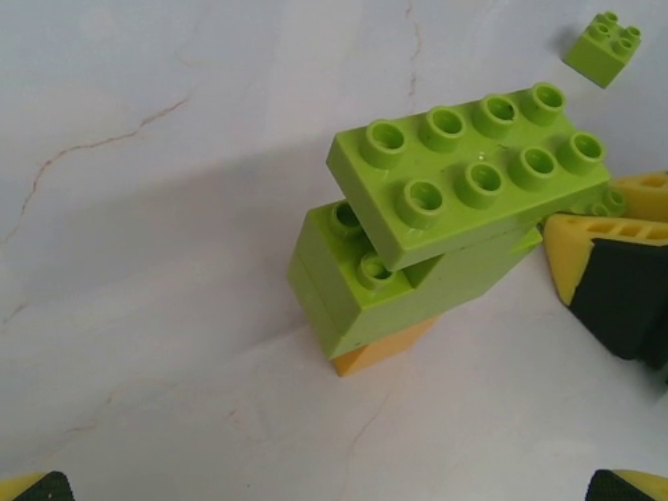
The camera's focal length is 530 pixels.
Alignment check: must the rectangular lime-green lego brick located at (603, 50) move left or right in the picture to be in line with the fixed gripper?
left
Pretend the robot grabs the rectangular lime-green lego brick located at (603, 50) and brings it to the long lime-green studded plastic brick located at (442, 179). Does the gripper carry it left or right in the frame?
left
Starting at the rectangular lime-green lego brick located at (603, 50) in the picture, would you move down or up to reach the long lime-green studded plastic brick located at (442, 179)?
down
